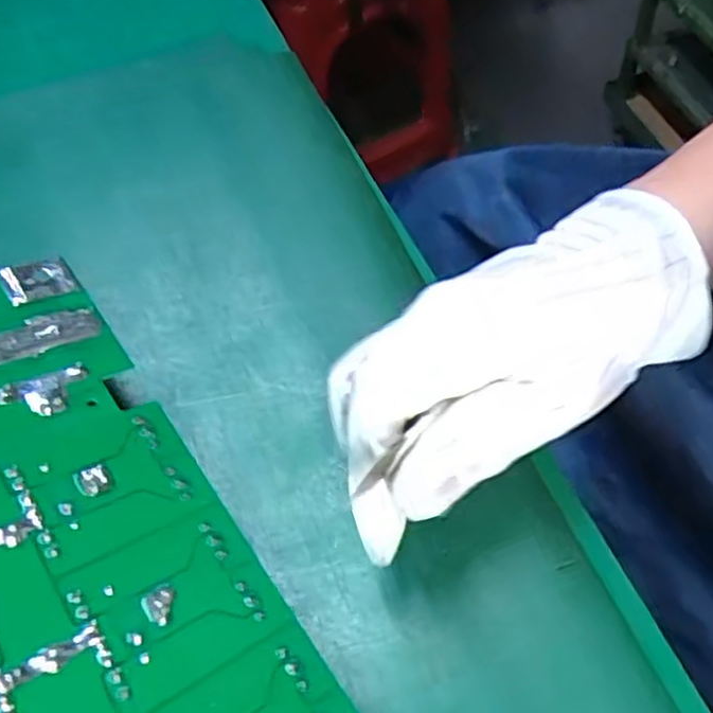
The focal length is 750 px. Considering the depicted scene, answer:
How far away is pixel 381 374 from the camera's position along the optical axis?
9.50 inches

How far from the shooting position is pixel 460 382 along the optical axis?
23.7 cm

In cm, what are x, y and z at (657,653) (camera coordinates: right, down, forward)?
(10.3, 10.0, 26.2)

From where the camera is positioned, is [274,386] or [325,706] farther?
[274,386]

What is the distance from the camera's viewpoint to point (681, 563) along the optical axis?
36.6cm

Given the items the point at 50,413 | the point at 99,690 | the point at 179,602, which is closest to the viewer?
the point at 99,690

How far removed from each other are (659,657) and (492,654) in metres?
0.056

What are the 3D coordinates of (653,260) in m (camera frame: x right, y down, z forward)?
(0.103, -0.034, 0.255)

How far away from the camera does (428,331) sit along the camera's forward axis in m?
0.249

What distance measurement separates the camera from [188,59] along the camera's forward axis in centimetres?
44.1

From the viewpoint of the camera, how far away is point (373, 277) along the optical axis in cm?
35.5

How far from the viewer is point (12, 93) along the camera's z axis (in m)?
0.430

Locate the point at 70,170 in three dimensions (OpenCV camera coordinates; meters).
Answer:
(-0.153, -0.101, 0.401)

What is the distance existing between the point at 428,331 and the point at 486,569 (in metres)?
0.094

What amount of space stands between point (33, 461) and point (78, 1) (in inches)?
14.32

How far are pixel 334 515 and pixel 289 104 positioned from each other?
247mm

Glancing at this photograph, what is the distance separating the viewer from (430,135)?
1.213 meters

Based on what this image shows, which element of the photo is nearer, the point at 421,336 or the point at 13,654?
the point at 13,654

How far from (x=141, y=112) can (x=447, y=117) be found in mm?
880

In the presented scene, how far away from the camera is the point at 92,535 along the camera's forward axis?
0.785 ft

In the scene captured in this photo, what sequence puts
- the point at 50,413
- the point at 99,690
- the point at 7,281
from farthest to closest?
the point at 7,281 → the point at 50,413 → the point at 99,690

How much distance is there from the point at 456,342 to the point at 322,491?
9.2 centimetres

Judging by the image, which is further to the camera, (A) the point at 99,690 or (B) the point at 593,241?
(B) the point at 593,241
